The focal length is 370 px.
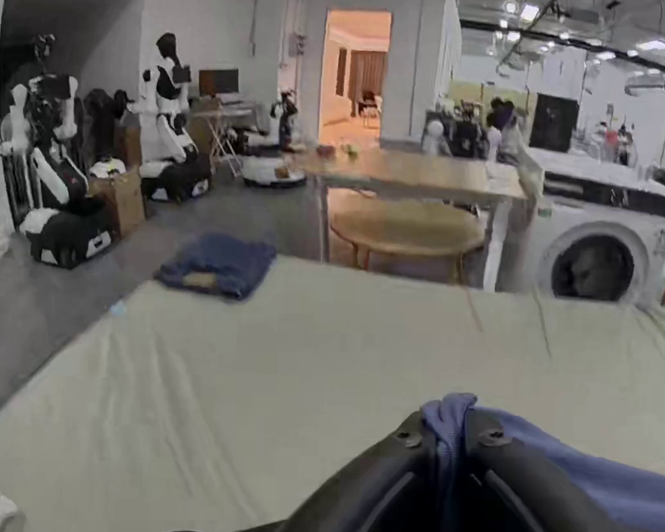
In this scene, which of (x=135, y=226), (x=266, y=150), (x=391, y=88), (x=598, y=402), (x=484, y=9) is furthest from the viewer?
(x=484, y=9)

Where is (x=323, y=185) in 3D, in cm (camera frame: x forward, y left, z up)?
(164.5, 4.7, 35.9)

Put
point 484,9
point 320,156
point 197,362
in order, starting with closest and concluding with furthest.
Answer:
point 197,362
point 320,156
point 484,9

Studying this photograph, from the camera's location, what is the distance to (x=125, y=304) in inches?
31.74

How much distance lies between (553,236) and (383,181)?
65.4 cm

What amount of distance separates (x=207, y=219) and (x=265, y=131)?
1.331 metres

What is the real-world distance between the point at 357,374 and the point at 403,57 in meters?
5.882

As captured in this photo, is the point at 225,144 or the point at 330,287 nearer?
the point at 330,287

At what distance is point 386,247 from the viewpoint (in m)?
1.468

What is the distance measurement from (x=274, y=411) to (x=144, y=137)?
15.262 ft

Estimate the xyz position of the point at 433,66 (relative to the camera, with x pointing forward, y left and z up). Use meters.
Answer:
(5.163, -1.461, 3.210)

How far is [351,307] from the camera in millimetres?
829

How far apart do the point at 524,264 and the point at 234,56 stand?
5.645 meters

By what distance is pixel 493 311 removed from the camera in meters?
0.800

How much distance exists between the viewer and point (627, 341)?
634mm

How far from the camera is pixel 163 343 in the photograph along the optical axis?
2.275 feet

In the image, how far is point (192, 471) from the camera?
451mm

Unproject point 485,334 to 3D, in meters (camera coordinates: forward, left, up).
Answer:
(0.722, -0.319, -0.149)

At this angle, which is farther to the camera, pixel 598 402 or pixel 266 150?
pixel 266 150

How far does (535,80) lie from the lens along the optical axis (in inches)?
238.92

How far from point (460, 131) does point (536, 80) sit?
566.5cm

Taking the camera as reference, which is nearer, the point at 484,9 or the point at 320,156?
the point at 320,156

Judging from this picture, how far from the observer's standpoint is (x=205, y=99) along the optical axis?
4.462 m
